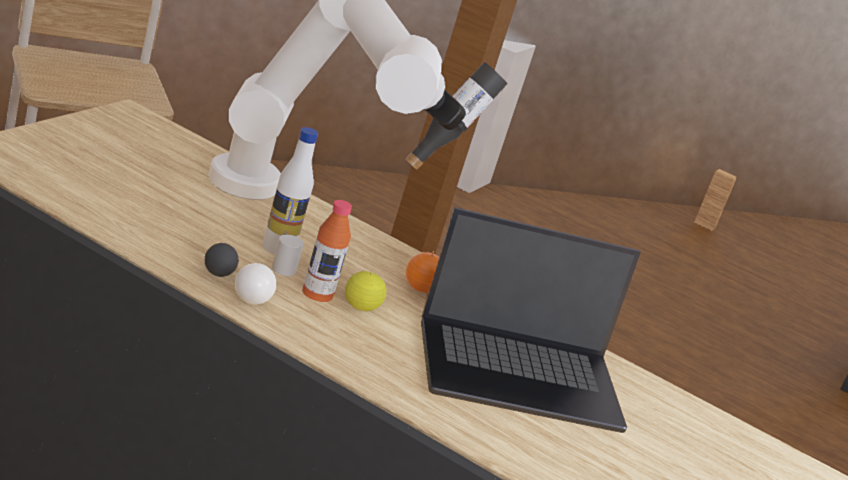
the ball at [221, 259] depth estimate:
2.16 meters
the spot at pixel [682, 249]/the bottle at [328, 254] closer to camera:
the bottle at [328, 254]
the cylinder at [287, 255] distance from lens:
2.24 meters
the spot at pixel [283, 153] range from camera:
5.00 meters
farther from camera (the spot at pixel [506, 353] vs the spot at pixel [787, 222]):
the spot at pixel [787, 222]
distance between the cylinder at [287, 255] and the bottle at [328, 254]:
0.10 meters
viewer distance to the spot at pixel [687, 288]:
5.02 meters
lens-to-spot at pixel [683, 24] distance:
5.32 meters
